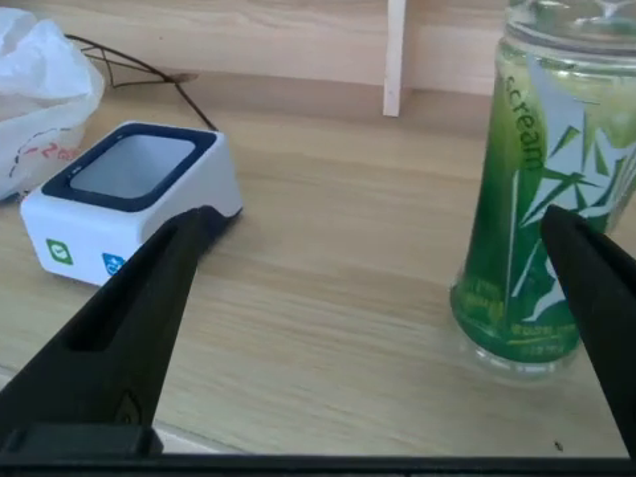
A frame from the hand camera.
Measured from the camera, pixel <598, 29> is 0.119 m away.
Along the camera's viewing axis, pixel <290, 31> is 0.601 m out.
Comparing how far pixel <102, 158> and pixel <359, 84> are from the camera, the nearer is pixel <102, 158>.
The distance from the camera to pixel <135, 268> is 0.097 m.
